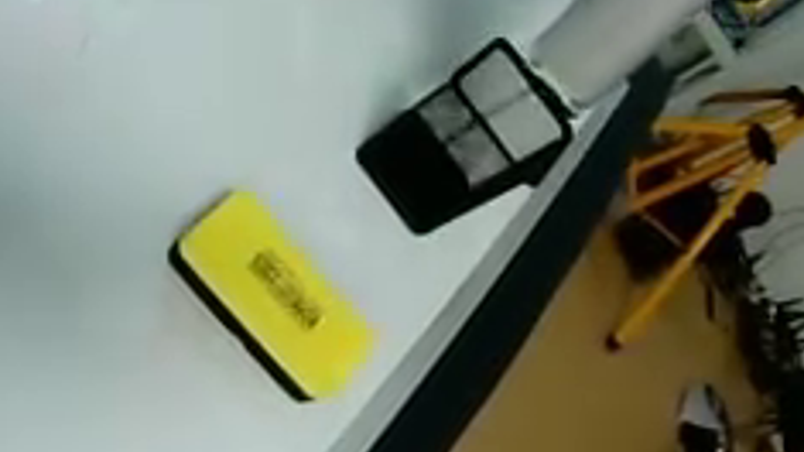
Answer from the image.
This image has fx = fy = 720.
**How far should the jaws open to grab the eraser in cm? Answer in JSON.**
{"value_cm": 5.4}

**Report the longest visible dimension of the eraser. Use cm. Answer in JSON.**
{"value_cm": 11.5}

**what depth is the eraser at
Use cm. Answer in JSON.**
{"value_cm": 35.6}

